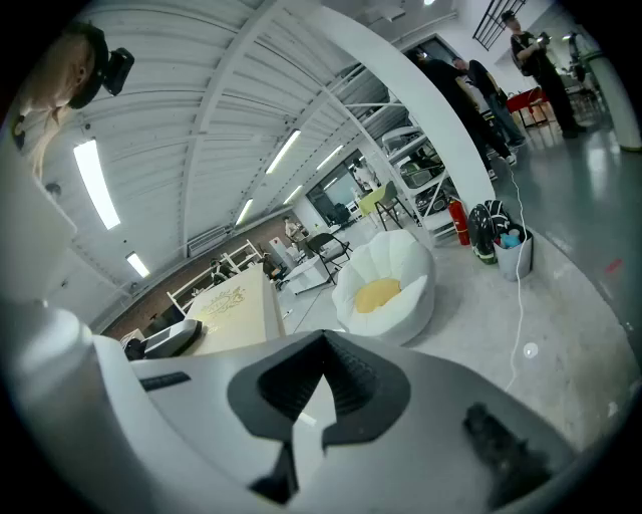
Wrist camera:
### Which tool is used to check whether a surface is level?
A spirit level.

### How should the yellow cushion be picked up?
Pinch a fold of it near the edge and lift gently, since it looks soft and will squash.

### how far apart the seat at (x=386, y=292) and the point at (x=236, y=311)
1.08m.

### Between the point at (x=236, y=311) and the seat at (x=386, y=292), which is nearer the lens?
The point at (x=236, y=311).

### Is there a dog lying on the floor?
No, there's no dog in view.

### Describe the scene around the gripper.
It's a bright indoor space with a white ribbed ceiling, long strip lights and a pale floor. A white padded chair with a yellow cushion sits in the middle, with a light-topped table to its left. A few people in dark clothes stand at the upper right, and shelves and folding chairs are further back.

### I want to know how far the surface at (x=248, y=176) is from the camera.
3.44m.

